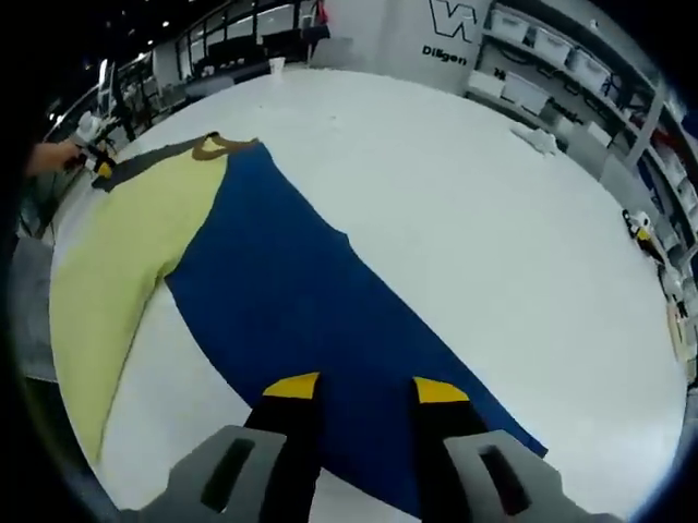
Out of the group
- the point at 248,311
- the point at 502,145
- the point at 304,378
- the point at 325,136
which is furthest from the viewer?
the point at 502,145

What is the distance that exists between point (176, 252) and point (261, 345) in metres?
0.124

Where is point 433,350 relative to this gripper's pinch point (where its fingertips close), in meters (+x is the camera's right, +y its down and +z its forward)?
(0.033, -0.008, 0.004)

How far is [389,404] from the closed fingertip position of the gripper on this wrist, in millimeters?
25

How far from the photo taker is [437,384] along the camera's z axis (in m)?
0.100

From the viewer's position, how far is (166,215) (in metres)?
0.179

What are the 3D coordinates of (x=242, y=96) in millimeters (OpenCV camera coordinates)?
(-339, -503, 447)

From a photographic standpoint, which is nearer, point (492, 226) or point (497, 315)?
point (497, 315)

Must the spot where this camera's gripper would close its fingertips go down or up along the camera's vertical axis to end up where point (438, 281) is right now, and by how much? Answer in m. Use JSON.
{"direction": "up", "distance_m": 0.049}

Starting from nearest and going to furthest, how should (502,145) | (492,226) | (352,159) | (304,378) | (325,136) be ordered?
1. (304,378)
2. (492,226)
3. (352,159)
4. (325,136)
5. (502,145)

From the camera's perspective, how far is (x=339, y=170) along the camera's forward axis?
0.230 meters

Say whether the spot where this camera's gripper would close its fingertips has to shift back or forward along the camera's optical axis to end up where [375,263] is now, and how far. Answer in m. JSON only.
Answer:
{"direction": "forward", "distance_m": 0.040}

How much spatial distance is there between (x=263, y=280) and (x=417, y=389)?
11.8 cm

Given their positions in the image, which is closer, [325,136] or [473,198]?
[473,198]

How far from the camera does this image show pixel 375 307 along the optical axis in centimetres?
14.6

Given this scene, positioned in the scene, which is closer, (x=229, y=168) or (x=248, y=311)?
(x=248, y=311)

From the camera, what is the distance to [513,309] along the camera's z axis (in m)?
0.155

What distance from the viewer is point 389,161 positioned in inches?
9.75

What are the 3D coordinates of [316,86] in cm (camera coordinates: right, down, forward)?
(-12.3, -51.1, 47.2)

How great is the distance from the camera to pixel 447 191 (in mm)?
227

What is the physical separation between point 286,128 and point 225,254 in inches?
9.85

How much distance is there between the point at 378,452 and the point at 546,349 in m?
0.153

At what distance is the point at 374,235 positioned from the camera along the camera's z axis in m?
0.182

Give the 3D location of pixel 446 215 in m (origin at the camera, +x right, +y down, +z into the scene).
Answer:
(0.080, -0.055, 0.204)

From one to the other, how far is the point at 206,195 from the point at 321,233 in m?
0.142

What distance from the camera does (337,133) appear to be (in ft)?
0.930

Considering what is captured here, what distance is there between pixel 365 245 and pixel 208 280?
0.124m
